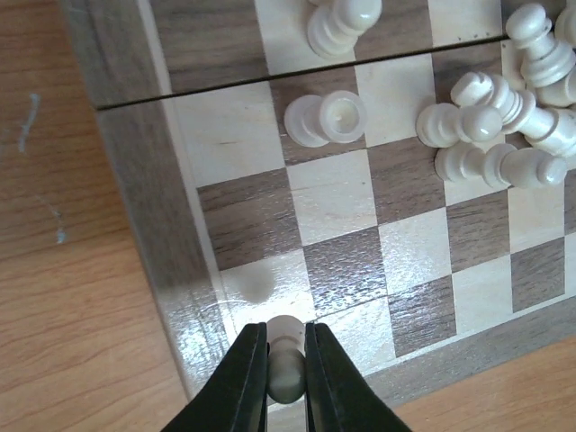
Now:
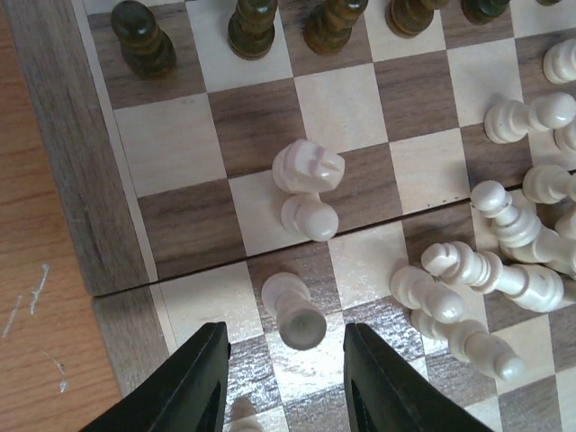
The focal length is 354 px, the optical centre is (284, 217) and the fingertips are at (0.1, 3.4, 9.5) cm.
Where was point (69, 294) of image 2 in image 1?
[64, 132]
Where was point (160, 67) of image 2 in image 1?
out of view
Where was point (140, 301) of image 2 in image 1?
[151, 117]
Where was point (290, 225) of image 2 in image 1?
[316, 42]
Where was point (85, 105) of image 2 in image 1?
out of view
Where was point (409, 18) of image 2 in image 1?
out of view
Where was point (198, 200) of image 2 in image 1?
[216, 2]
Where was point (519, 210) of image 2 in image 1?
[556, 41]
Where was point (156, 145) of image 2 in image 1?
out of view
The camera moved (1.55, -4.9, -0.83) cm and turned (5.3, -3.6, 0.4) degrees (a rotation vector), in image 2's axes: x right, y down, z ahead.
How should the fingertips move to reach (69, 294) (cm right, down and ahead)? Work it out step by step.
Match in image 1: (64, 132)
Lens distortion: small
Corrected for the turn = (64, 132) rotated by (-5.3, 3.6, -0.4) degrees = (97, 170)
Disparity in y = 170 − 294 = -124 px
Pixels from centre = 170 − 217 = -47 px
Depth = (focal length × move down − pixels from centre × move ahead) ÷ disparity = (354 × (-4.9) − (-47) × (-0.83)) ÷ (-124) = (-1734.6 − 39.01) ÷ (-124) = -1773.61 ÷ (-124) = 14.3 cm
Right of the camera = (x − centre x) × depth ÷ focal length = (69 − 284) × 14.3 ÷ 354 = -8.7 cm
Down from the camera = (y − centre y) × depth ÷ focal length = (294 − 217) × 14.3 ÷ 354 = 3.1 cm
Offset = (right, down, depth) − fingertips = (-8.7, 3.1, 14.3) − (0.1, 3.4, 9.5) = (-8.8, -0.3, 4.8) cm
Between the fingers? no
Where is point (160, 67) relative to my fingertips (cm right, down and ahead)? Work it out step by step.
Match in image 1: out of view, so can't triangulate
Depth by eye ≈ 10.8 cm
Right of the camera = (x − centre x) × depth ÷ focal length = (160 − 284) × 10.8 ÷ 354 = -3.8 cm
Down from the camera = (y − centre y) × depth ÷ focal length = (67 − 217) × 10.8 ÷ 354 = -4.6 cm
Offset = (right, down, depth) − fingertips = (-3.8, -4.6, 10.8) − (0.1, 3.4, 9.5) = (-3.9, -8.0, 1.3) cm
Between the fingers? no
